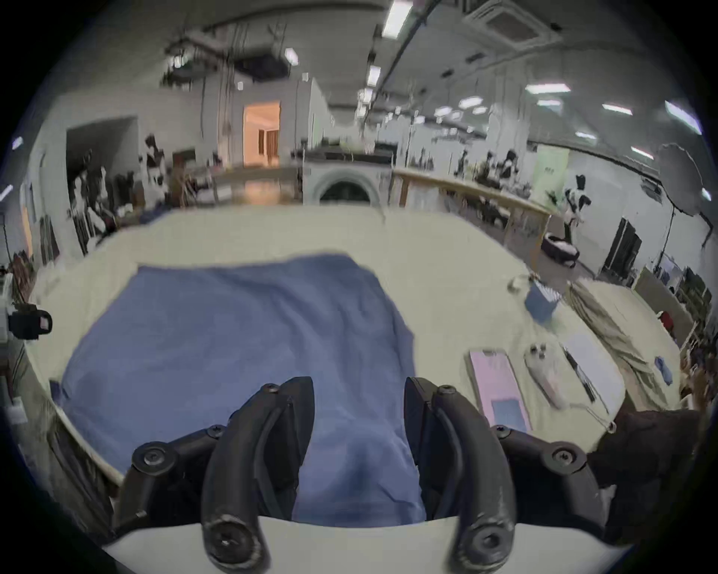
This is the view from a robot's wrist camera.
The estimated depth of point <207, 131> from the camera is 3634 mm.
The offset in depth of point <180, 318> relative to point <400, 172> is -974 mm.
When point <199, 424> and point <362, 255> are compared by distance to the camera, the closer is point <199, 424>.
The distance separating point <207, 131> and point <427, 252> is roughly 6576 mm.
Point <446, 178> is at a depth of 1329 mm.
